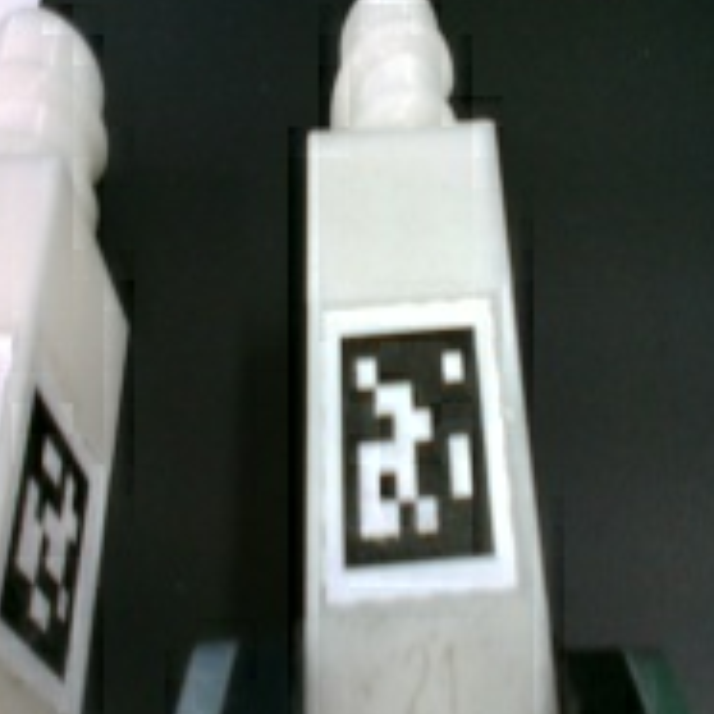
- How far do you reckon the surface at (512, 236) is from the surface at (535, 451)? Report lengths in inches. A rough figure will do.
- 1 inch
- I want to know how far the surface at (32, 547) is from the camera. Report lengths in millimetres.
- 90 millimetres
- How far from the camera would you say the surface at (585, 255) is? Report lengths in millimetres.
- 126 millimetres
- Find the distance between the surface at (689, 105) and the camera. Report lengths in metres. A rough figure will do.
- 0.14 metres
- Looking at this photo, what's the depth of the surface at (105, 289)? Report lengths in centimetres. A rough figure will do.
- 11 centimetres
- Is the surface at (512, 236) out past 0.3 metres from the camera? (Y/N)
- N
